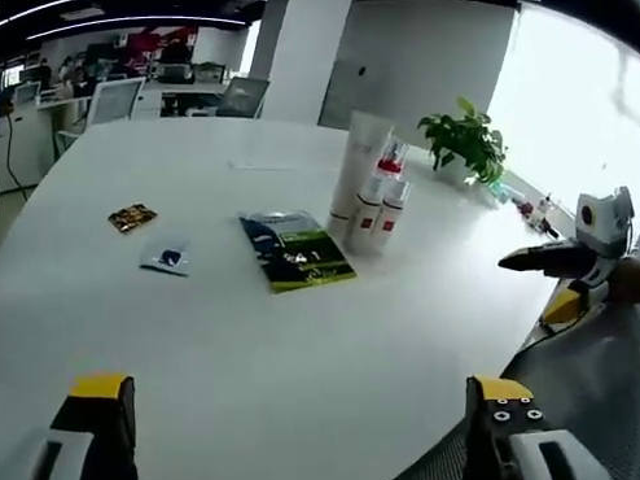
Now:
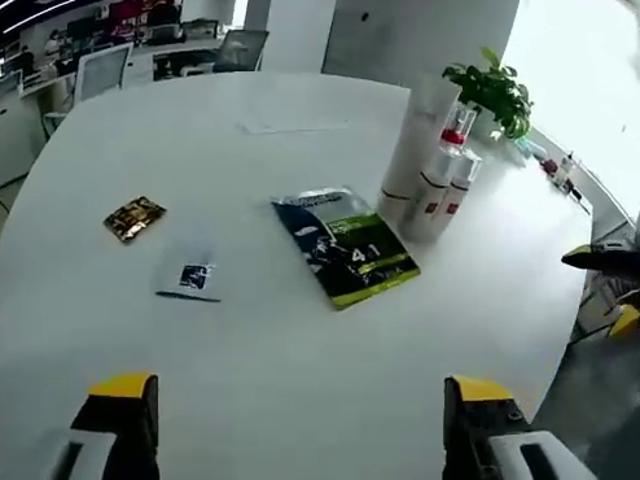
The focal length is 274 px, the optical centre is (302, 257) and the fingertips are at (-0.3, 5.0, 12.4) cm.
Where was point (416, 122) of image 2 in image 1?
[354, 153]
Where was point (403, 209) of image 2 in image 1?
[346, 227]
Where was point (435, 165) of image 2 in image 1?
[368, 187]
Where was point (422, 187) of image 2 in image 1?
[358, 206]
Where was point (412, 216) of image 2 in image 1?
[351, 231]
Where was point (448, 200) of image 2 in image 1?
[384, 218]
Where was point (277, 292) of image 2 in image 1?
[232, 277]
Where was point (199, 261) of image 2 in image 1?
[176, 248]
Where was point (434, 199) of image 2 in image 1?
[368, 215]
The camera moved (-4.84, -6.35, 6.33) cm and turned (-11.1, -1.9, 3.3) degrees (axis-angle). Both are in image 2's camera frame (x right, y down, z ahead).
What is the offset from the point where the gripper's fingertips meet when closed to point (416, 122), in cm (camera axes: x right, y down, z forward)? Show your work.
Match in image 1: (354, 153)
Lens distortion: too large to triangulate
Depth ≈ 24.1 cm
Right of the camera ≈ 11.8 cm
Down from the camera ≈ -13.9 cm
Offset = (right, down, depth) - fingertips = (11.8, -13.9, 24.1) - (-0.3, 5.0, 12.4) = (12.1, -18.9, 11.7) cm
If I closed now, would that point be between the fingertips? no
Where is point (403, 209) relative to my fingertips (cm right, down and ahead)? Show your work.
Match in image 1: (346, 227)
Lens distortion: too large to triangulate
Depth ≈ 30.5 cm
Right of the camera ≈ 12.0 cm
Down from the camera ≈ -5.7 cm
Offset = (right, down, depth) - fingertips = (12.0, -5.7, 30.5) - (-0.3, 5.0, 12.4) = (12.3, -10.7, 18.1) cm
If I closed now, would that point be between the fingertips? no
